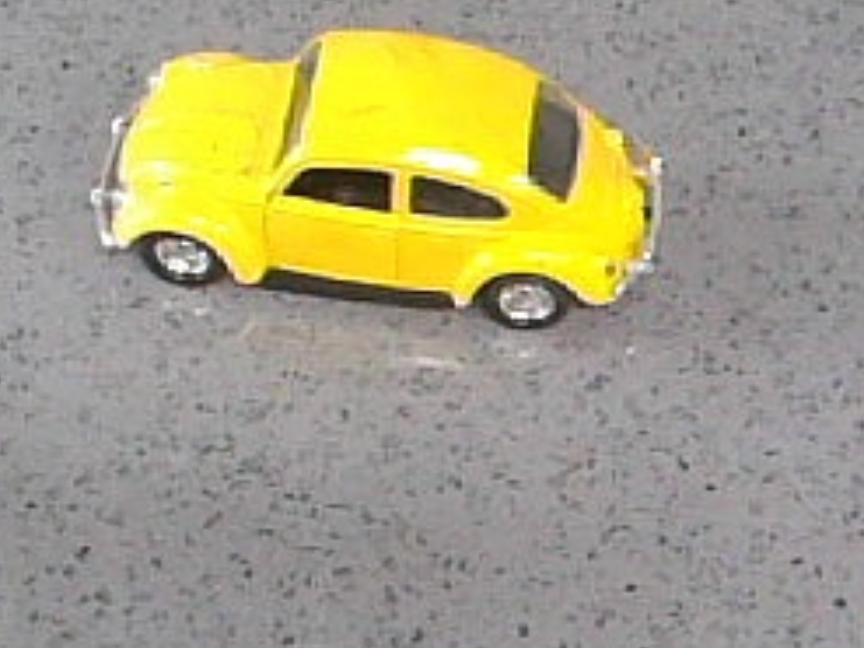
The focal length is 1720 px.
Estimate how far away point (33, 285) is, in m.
0.35
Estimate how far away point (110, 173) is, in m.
0.35
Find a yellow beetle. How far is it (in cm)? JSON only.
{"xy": [379, 162], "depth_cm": 31.9}
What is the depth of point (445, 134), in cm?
32.0
